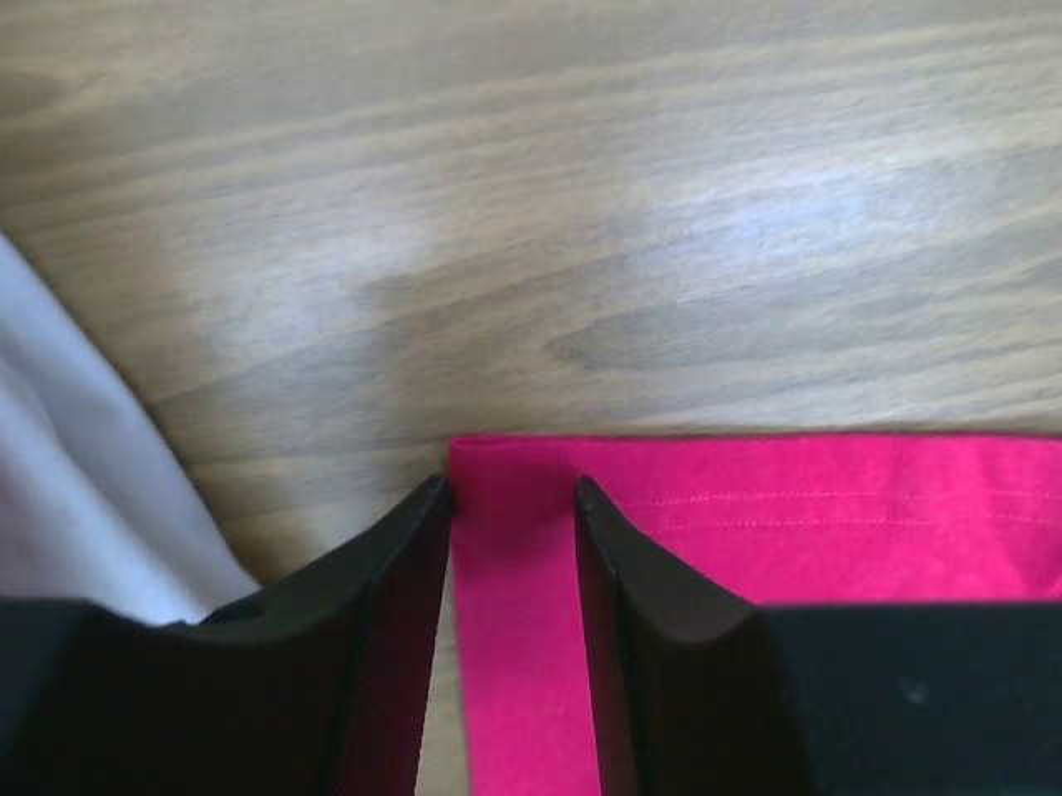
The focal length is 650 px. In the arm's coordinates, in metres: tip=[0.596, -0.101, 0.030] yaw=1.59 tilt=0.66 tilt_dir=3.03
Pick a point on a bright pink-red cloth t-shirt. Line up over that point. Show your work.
Bright pink-red cloth t-shirt: pixel (832, 518)
Going straight down, the gripper lands at: (507, 484)
Error right in the picture ≈ 0.080 m
Error up in the picture ≈ -0.012 m
Picture right, in the arm's axes = (cos(yaw), sin(yaw)) = (cos(1.59), sin(1.59)) = (-0.019, 1.000)
Picture up, in the arm's axes = (-sin(yaw), cos(yaw)) = (-1.000, -0.019)
Move = error right × picture right + error up × picture up = 0.080 × (-0.019, 1.000) + (-0.012) × (-1.000, -0.019) = (0.010, 0.080) m
Goal = tip + move = (0.596, -0.101) + (0.010, 0.080) = (0.606, -0.021) m
Length of the move = √(0.010² + 0.080²) = 0.081 m
Lined up before the move (within 0.02 m)? 0.081 ≥ 0.02, so no
